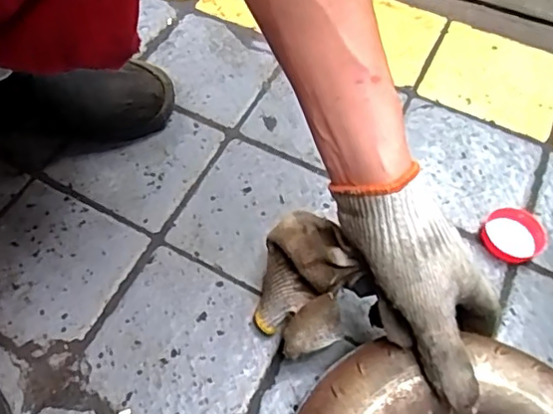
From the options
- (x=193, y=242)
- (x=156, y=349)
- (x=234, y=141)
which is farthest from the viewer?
(x=234, y=141)

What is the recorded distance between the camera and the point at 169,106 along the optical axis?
0.61 m

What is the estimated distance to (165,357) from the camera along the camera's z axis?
19.59 inches

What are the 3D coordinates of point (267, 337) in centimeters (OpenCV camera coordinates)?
(-1.0, 11.5, 51.7)

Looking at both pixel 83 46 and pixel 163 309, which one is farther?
pixel 163 309

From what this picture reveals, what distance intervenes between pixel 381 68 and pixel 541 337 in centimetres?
30.6

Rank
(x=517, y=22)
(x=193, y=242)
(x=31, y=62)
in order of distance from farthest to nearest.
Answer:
(x=517, y=22)
(x=193, y=242)
(x=31, y=62)

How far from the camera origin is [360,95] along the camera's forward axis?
39.0 centimetres

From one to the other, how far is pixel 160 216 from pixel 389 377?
270 millimetres

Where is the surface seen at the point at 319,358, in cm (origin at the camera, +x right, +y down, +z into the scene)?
(3.5, 13.1, 51.5)

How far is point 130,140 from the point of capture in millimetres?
612

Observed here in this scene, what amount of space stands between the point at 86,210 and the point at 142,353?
0.16m

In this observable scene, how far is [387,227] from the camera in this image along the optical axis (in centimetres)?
39.3

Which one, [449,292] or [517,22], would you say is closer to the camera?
[449,292]

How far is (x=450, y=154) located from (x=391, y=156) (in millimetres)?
277

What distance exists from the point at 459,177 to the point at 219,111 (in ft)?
0.88

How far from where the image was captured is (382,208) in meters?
0.39

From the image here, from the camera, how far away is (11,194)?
0.56m

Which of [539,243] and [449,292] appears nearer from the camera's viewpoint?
[449,292]

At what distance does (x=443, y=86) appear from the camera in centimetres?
69.8

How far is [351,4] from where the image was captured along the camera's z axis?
387 millimetres

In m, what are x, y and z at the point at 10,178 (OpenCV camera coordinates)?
(-0.283, -0.029, 0.574)
